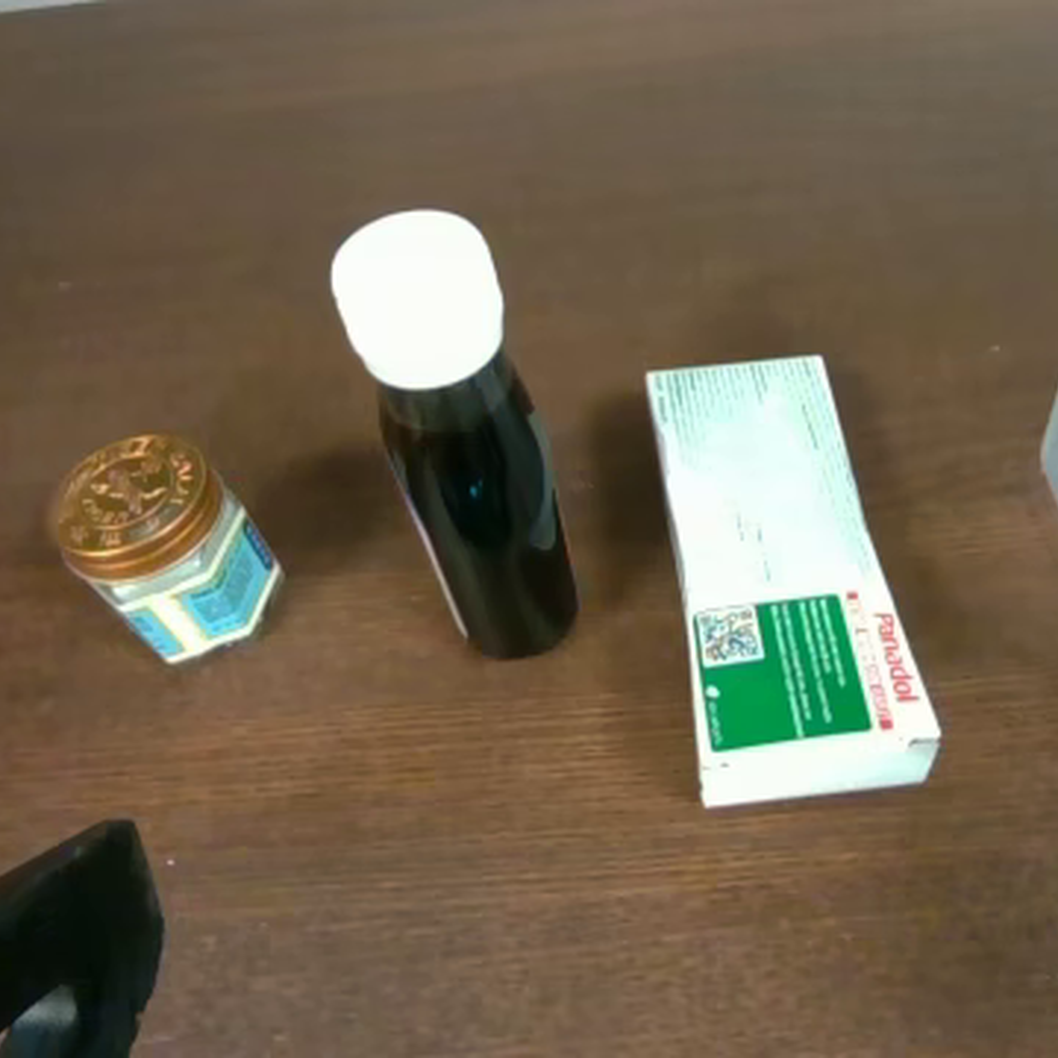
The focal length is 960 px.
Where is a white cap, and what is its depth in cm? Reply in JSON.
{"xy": [409, 274], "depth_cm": 17.4}
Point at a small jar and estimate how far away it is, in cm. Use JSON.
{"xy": [157, 533], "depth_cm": 22.3}
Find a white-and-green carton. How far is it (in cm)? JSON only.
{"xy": [815, 718], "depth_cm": 20.2}
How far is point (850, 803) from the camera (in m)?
0.219
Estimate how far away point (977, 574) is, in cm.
25.3
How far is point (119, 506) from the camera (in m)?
0.227
